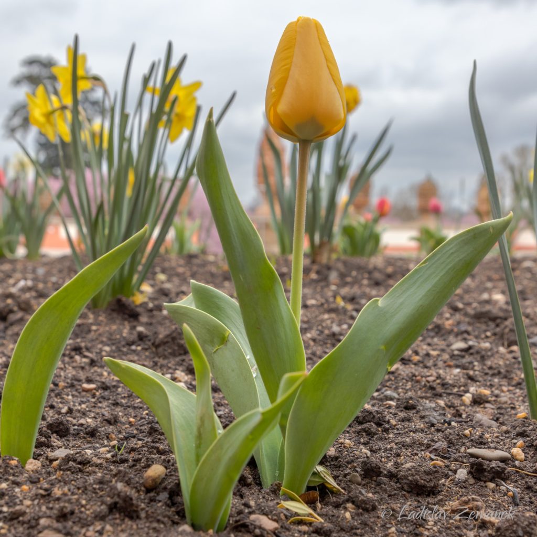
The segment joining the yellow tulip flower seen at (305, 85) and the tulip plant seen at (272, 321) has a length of 11 cm.
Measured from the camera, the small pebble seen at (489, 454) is 49 cm away.
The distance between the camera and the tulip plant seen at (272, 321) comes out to 40 cm.
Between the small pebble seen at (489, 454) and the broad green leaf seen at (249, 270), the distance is 20 cm.
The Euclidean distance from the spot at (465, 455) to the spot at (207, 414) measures 19 cm.
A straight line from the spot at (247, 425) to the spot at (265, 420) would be 1 cm long.
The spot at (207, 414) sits 38 cm from the camera.
